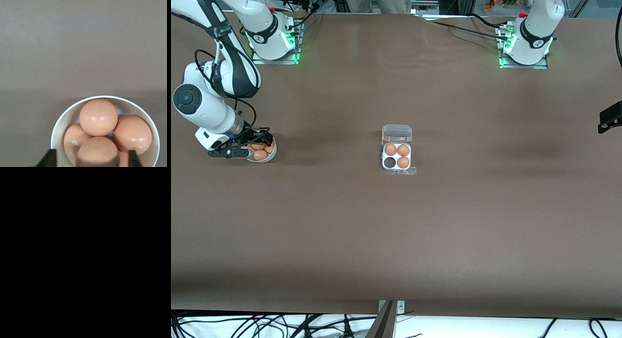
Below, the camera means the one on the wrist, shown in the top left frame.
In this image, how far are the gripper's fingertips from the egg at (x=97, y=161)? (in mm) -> Roughly 22 millimetres.
